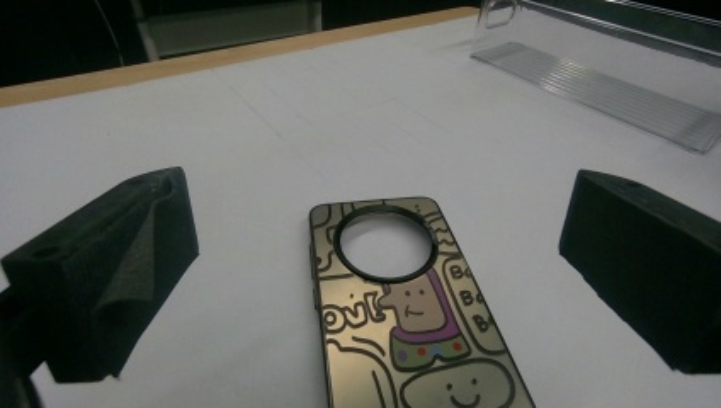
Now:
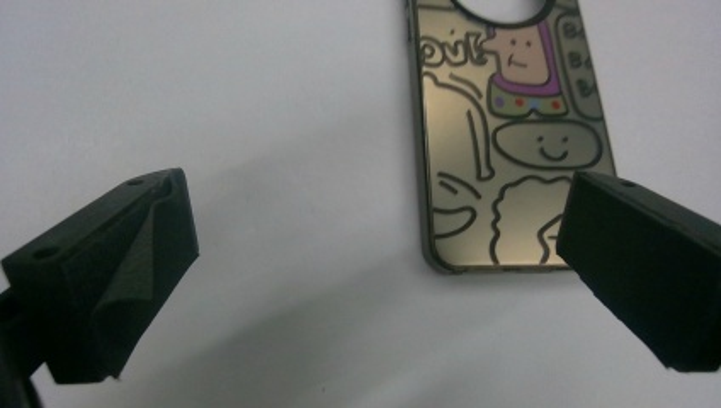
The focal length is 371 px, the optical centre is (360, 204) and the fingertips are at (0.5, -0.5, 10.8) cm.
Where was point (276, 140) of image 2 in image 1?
out of view
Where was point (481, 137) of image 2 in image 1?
[389, 398]
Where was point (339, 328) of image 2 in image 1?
out of view
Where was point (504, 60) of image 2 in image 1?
[401, 312]
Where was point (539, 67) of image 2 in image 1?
[435, 311]
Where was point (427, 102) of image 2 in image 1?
[332, 371]
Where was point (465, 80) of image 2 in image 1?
[366, 340]
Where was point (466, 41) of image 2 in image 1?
[365, 301]
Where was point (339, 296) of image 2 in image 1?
out of view
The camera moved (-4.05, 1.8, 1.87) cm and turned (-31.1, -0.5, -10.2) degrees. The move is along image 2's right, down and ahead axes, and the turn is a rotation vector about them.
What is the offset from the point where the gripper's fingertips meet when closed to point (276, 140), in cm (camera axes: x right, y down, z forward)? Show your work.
Match in image 1: out of view, so can't triangulate
Depth by eye ≈ 14.2 cm
Right of the camera = (x - centre x) · depth / focal length = (276 - 360) · 14.2 / 371 = -3.2 cm
Down from the camera = (y - centre y) · depth / focal length = (140 - 204) · 14.2 / 371 = -2.4 cm
Offset = (right, down, depth) - fingertips = (-3.2, -2.4, 14.2) - (0.5, -0.5, 10.8) = (-3.7, -1.9, 3.4) cm
Between the fingers? no
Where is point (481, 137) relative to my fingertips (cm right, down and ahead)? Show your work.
Match in image 1: (389, 398)
Lens distortion: small
With the camera's turn undone = (389, 398) rotated by (31.1, 0.5, 10.2) degrees = (375, 184)
Parallax in x = 375 - 481 = -106 px
Pixels from centre = 375 - 360 = 15 px
Depth = (focal length · move right - pixels from centre · move ahead) / parallax = (371 · (-4.05) - 15 · 1.87) / (-106) = (-1502.55 - 28.05) / (-106) = -1530.6 / (-106) = 14.4 cm
Right of the camera = (x - centre x) · depth / focal length = (481 - 360) · 14.4 / 371 = 4.7 cm
Down from the camera = (y - centre y) · depth / focal length = (137 - 204) · 14.4 / 371 = -2.6 cm
Offset = (right, down, depth) - fingertips = (4.7, -2.6, 14.4) - (0.5, -0.5, 10.8) = (4.2, -2.1, 3.6) cm
Between the fingers? no
